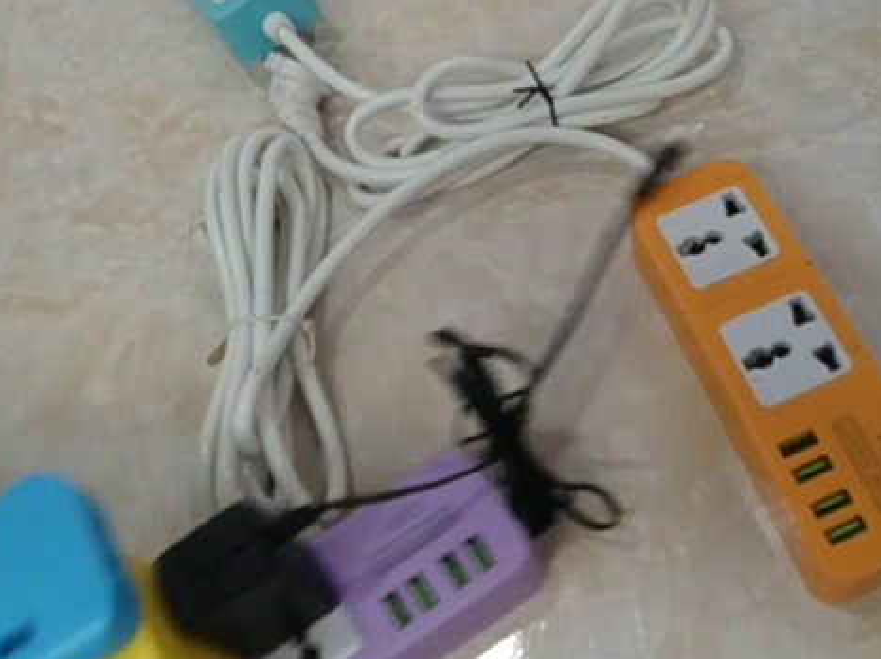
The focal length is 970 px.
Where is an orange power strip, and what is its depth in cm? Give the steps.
Pixel: (791, 368)
Edge pixels: (718, 414), (859, 339)
Span in pixels = √((859 - 718)² + (414 - 339)²) = 160 px
Real span ≈ 5.3 cm
Distance = focal length × real span / span in pixels = 970 × 5.3 / 160 = 32.1 cm
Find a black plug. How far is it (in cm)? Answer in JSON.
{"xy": [232, 580], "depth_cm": 25.6}
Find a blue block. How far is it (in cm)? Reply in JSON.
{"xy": [17, 591], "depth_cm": 23.7}
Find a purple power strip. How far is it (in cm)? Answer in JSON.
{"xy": [431, 586], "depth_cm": 29.3}
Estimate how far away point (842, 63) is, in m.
0.41
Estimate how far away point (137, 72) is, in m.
0.51
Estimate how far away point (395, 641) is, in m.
0.29
